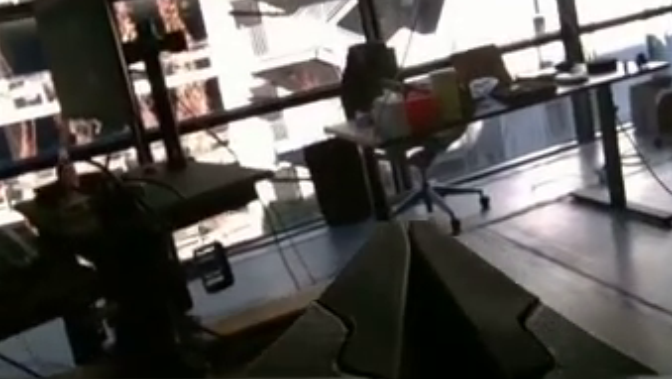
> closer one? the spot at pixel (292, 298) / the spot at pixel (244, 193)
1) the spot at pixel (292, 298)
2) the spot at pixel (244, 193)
1
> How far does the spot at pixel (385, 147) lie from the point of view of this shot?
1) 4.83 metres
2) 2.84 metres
2
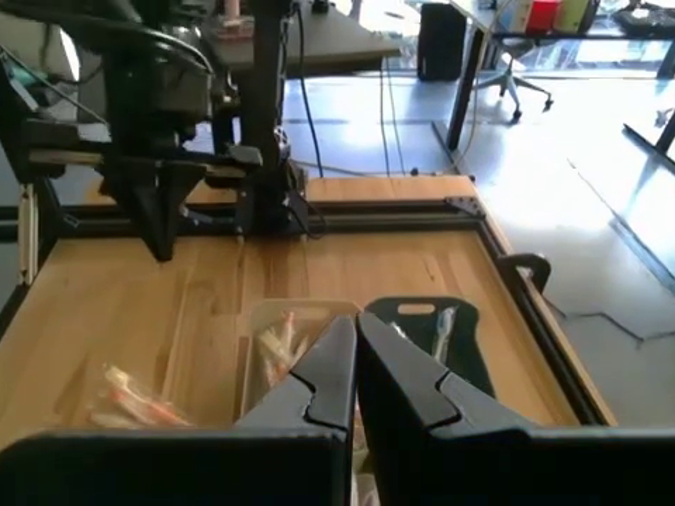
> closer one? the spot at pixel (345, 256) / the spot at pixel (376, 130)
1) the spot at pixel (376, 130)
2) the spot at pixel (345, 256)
2
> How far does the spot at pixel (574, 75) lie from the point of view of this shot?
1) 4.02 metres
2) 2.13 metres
1
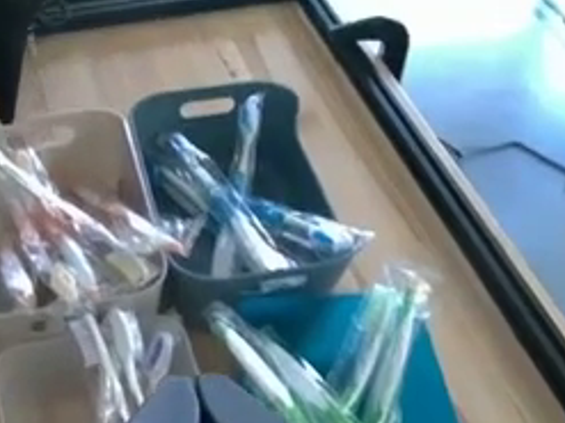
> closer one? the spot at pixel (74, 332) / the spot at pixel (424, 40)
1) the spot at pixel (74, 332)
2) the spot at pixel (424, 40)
1
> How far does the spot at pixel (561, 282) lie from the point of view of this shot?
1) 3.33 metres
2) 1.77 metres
2
